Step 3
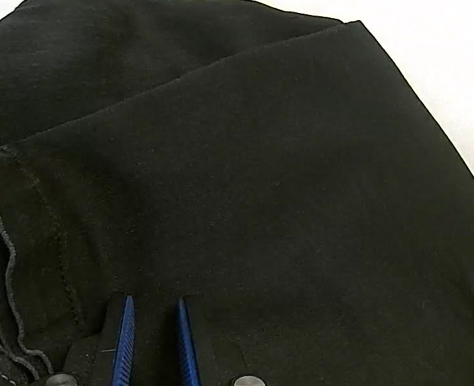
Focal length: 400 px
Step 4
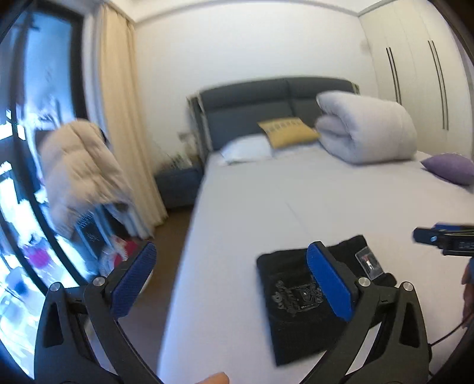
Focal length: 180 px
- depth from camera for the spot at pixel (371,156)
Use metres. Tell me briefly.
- Around 0.804 metres.
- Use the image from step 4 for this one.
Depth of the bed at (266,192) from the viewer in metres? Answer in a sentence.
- The depth is 0.721 metres.
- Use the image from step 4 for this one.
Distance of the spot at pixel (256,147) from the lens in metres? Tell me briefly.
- Close to 1.329 metres.
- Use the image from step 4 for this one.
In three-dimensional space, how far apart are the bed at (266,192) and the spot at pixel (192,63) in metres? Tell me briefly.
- Around 1.636 metres, point to point.
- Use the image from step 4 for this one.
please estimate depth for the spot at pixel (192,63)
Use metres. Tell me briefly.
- 1.510 metres.
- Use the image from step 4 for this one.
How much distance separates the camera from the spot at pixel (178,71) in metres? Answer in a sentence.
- The spot at pixel (178,71) sits about 1.536 metres away.
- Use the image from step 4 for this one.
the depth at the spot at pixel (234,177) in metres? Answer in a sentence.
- It's about 0.948 metres away.
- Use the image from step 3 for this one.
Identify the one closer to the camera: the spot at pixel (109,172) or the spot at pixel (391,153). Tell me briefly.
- The spot at pixel (109,172), I think.
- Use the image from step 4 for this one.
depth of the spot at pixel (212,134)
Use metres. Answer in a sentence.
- The camera is 1.735 metres from the spot at pixel (212,134).
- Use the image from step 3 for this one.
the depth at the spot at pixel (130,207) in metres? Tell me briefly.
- 0.144 metres or so.
